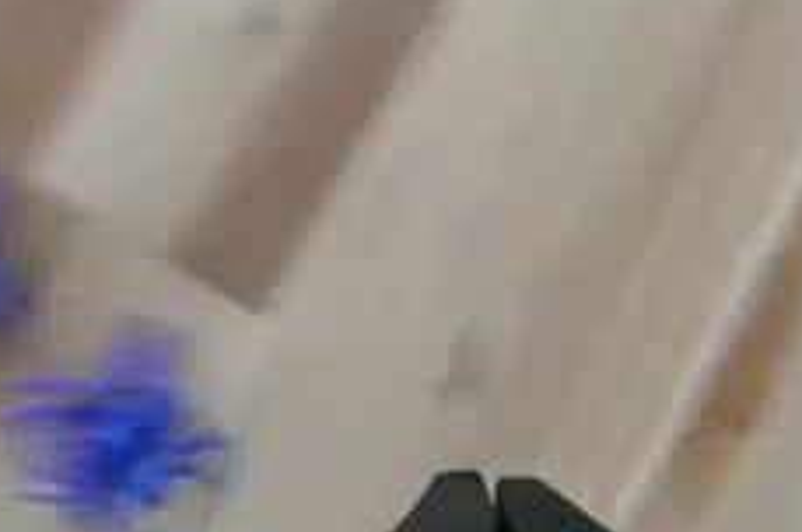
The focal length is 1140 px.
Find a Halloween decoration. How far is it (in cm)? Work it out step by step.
Position in the image: (106, 439)
Endpoints: (18, 487), (190, 399)
Span in the image = sqrt((190 - 18)^2 + (487 - 399)^2) = 193 px
Actual span: about 3.0 cm
Distance = focal length * actual span / span in the image = 1140 * 3.0 / 193 = 17.7 cm
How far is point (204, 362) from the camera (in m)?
0.186
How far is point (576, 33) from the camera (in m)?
0.205
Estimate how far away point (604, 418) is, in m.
0.220
